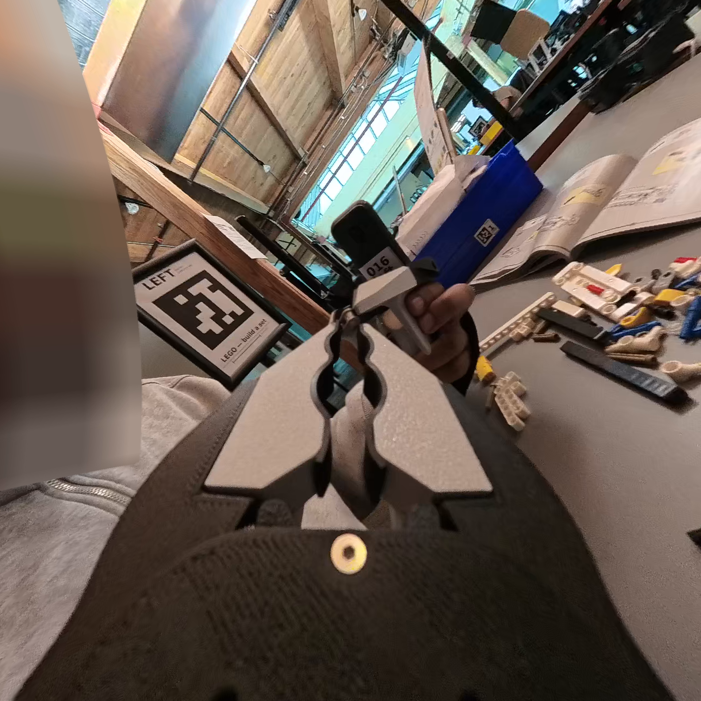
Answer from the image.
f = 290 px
Input: How far does pixel 206,126 lie from the point of view of this shot? Give it in centimeters. Leave out the unit.
Output: 350
Input: How far does pixel 644,587 lie from the point of view of this shot? Give it in centimeters. Leave out the unit.
Output: 11
Input: How far does pixel 550,164 lie from the point of view of this shot? Give it in centimeters. Leave out the unit.
Output: 60
Input: How far does pixel 292,315 lie from the point of view of this shot? Give it in centimeters. Leave out the unit.
Output: 203
